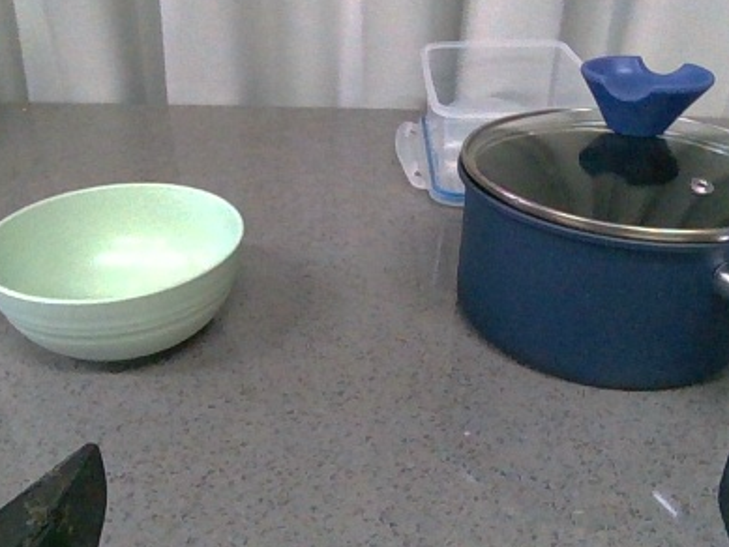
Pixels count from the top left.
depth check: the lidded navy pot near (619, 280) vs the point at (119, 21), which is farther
point at (119, 21)
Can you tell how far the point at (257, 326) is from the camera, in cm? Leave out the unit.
41.4
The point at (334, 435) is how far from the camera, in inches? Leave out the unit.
13.3
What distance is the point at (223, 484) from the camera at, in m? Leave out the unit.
0.309
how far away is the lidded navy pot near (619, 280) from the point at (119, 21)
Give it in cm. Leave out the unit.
61.9
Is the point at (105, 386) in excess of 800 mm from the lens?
Nope
